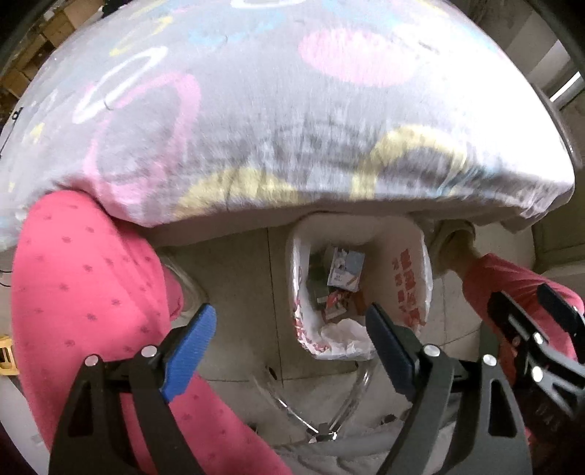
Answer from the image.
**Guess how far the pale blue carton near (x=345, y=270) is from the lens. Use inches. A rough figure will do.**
around 17 inches

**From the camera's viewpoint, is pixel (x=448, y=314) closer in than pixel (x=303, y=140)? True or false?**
false

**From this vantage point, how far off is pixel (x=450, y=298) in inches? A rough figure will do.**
around 21 inches

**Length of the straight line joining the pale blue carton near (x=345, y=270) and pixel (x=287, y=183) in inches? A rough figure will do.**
around 14 inches

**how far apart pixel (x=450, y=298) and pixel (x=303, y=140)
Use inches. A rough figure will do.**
around 26 inches

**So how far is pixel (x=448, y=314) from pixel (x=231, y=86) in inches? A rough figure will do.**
around 28 inches

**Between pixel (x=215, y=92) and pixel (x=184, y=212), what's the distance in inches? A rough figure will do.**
around 3 inches

